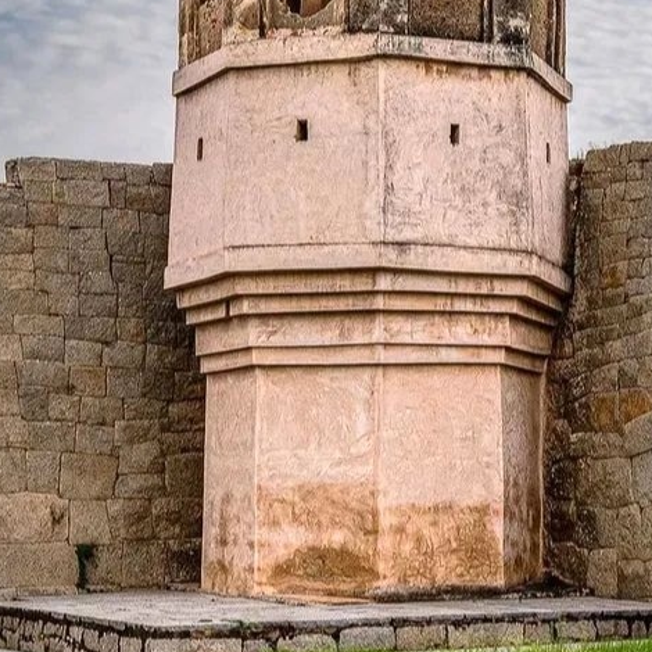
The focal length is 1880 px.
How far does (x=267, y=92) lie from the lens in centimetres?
1528

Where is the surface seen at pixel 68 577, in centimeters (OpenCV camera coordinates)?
(-219, 214, 1628)

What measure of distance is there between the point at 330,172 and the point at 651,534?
12.5 ft

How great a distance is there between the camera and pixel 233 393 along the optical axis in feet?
51.2

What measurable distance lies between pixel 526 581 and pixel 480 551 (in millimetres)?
715

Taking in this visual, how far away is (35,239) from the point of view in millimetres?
16528

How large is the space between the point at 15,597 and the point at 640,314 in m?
5.64

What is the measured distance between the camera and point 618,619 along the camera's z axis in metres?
13.6

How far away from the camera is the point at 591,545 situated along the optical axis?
1540cm

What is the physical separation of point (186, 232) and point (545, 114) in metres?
3.18

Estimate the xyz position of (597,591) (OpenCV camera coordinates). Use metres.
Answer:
(2.19, 2.14, 15.29)

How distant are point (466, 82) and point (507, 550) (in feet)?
12.3

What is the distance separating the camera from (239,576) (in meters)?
15.3

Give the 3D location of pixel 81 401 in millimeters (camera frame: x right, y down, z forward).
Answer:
(-2127, 653, 16528)

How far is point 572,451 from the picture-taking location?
15.7 metres

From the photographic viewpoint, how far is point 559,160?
1594cm

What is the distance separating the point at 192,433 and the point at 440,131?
12.4 feet

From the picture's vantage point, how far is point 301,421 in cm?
1506
